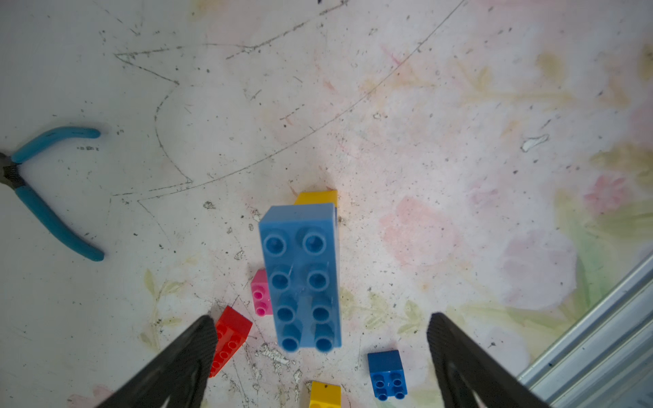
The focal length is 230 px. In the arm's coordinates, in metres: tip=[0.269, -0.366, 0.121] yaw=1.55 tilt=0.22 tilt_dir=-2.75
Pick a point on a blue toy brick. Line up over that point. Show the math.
Blue toy brick: pixel (300, 275)
Spot straight below the gripper: (323, 318)
Offset right in the picture ~ -0.010 m
Offset up in the picture ~ 0.018 m
Picture right, in the arm's axes = (cos(yaw), sin(yaw)) = (cos(1.55), sin(1.55)) = (0.021, 1.000)
Picture up, in the arm's axes = (-sin(yaw), cos(yaw)) = (-1.000, 0.021)
Move = offset right * picture right + offset up * picture up = -0.010 * (0.021, 1.000) + 0.018 * (-1.000, 0.021) = (-0.018, -0.010) m
Target = tip + move = (0.269, -0.366) + (-0.018, -0.010) = (0.251, -0.376) m
Length of the move = sqrt((-0.018)**2 + (-0.010)**2) = 0.021 m
Lined up before the move (within 0.02 m)? 0.021 >= 0.02, so no
